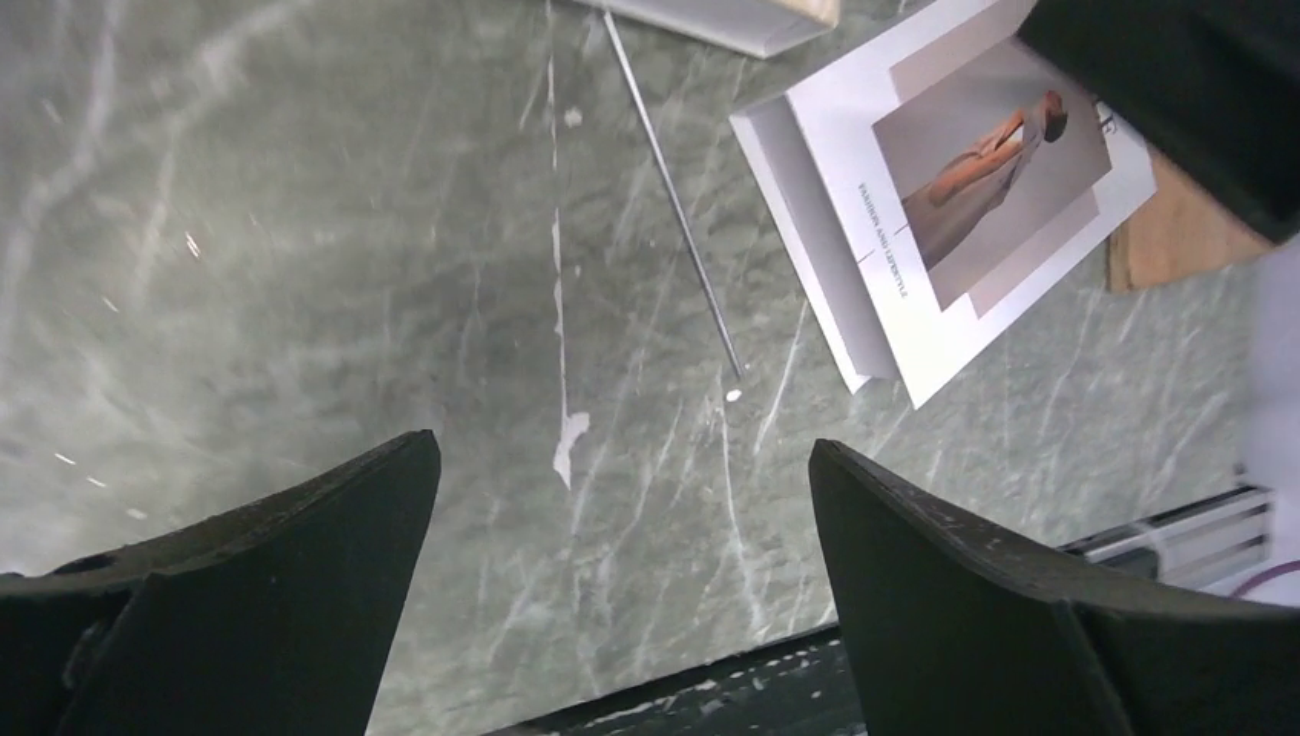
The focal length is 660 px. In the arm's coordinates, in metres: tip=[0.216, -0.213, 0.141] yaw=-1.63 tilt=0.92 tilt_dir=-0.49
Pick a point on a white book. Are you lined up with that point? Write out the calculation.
White book: at (954, 172)
Spot straight below the gripper: (478, 392)
Offset right in the picture ≈ 0.206 m
Offset up in the picture ≈ 0.098 m
Picture right, in the arm's axes = (cos(yaw), sin(yaw)) = (cos(-1.63), sin(-1.63)) = (-0.059, -0.998)
Picture up, in the arm's axes = (-sin(yaw), cos(yaw)) = (0.998, -0.059)
Move = offset right × picture right + offset up × picture up = 0.206 × (-0.059, -0.998) + 0.098 × (0.998, -0.059) = (0.086, -0.211) m
New position = tip + move = (0.216, -0.213) + (0.086, -0.211) = (0.302, -0.424) m
Distance to move = √(0.086² + (-0.211)²) = 0.228 m
Lined up (within 0.02 m)? 0.228 ≥ 0.02, so no
